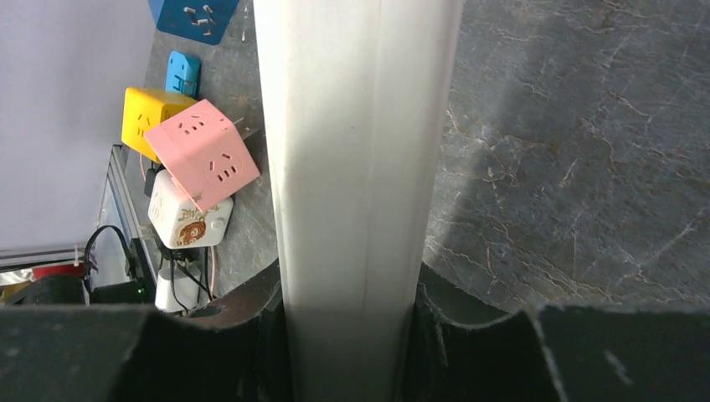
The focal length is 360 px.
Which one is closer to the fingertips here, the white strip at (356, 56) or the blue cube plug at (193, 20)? the white strip
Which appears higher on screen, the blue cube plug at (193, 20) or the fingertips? the blue cube plug at (193, 20)
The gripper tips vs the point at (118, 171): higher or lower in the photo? lower
